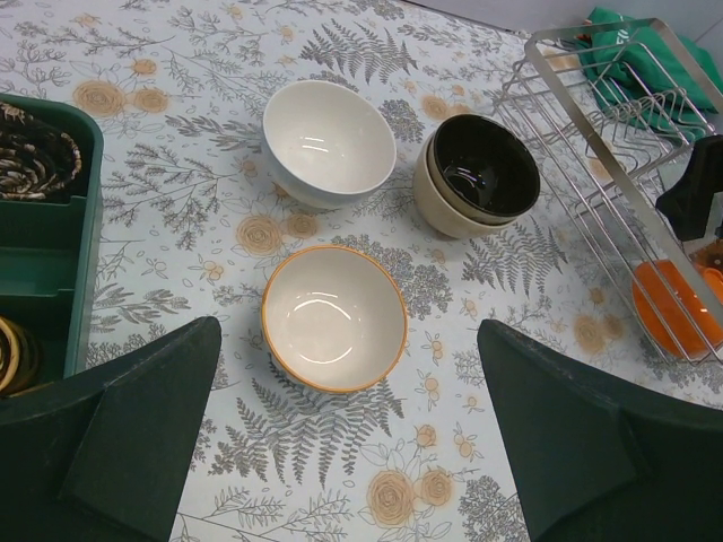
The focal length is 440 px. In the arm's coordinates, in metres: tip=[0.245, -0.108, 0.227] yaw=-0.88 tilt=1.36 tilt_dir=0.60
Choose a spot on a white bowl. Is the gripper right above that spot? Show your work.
White bowl: at (330, 149)
Where the gripper would land: (241, 416)
Offset right in the image ≈ 0.049 m
Offset up in the image ≈ 0.243 m
Image right, in the arm's axes = (cos(yaw), sin(yaw)) = (cos(-0.88), sin(-0.88)) = (0.637, -0.771)
Image up, in the arm's axes = (-sin(yaw), cos(yaw)) = (0.771, 0.637)
Move = offset right · image right + offset up · image up = 0.049 · (0.637, -0.771) + 0.243 · (0.771, 0.637) = (0.219, 0.117) m
New position = tip + move = (0.245, -0.108) + (0.219, 0.117) = (0.464, 0.009) m
Length of the move = √(0.219² + 0.117²) = 0.248 m
Lined up (within 0.02 m)? 0.248 ≥ 0.02, so no
